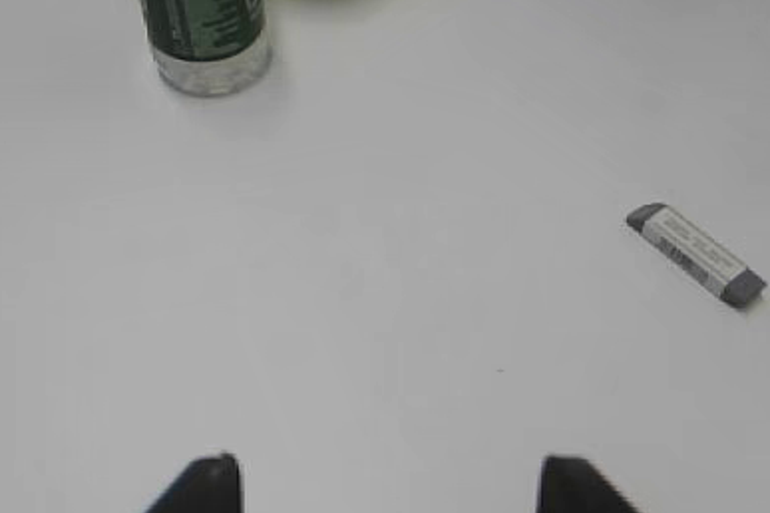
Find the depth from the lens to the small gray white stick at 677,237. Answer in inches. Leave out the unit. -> 16.9
